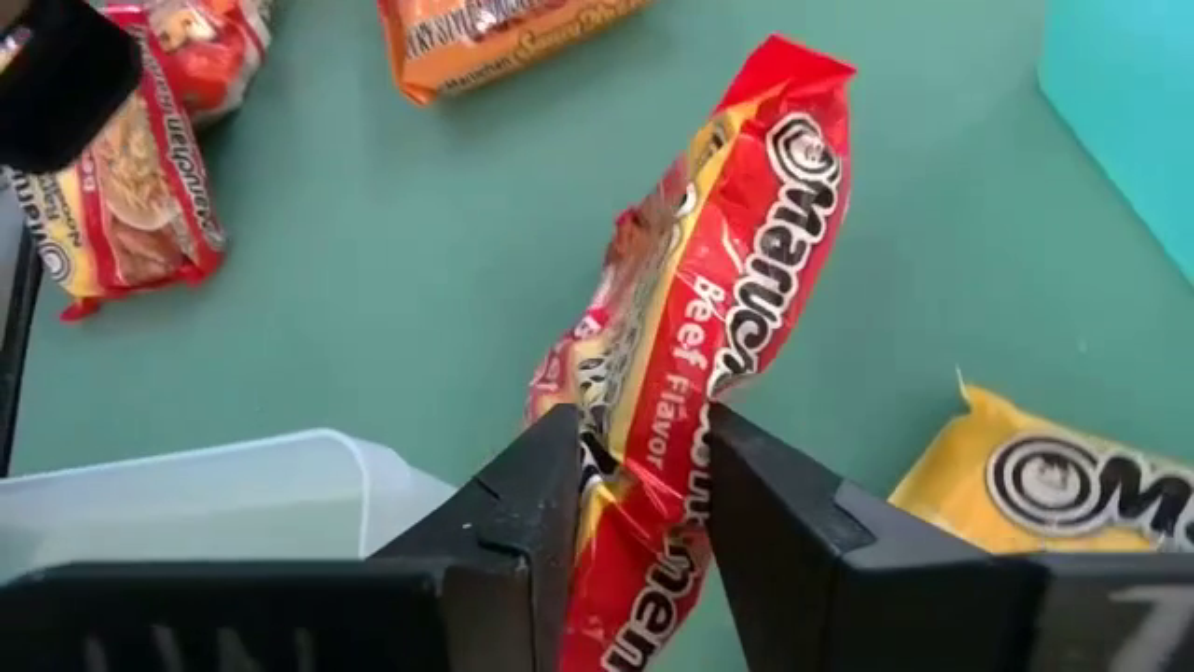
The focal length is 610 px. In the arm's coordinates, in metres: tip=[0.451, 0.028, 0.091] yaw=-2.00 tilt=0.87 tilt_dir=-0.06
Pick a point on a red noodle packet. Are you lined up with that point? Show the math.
Red noodle packet: pixel (700, 374)
Going straight down, the gripper lands at: (654, 440)
Error right in the image ≈ 0.012 m
Error up in the image ≈ 0.007 m
Image right, in the arm's axes = (cos(yaw), sin(yaw)) = (cos(-2.00), sin(-2.00)) = (-0.416, -0.909)
Image up, in the arm's axes = (-sin(yaw), cos(yaw)) = (0.909, -0.416)
Move = error right × image right + error up × image up = 0.012 × (-0.416, -0.909) + 0.007 × (0.909, -0.416) = (0.001, -0.014) m
Goal = tip + move = (0.451, 0.028) + (0.001, -0.014) = (0.452, 0.014) m
Distance to move = √(0.001² + (-0.014)²) = 0.014 m
Lined up (within 0.02 m)? 0.014 < 0.02, so yes
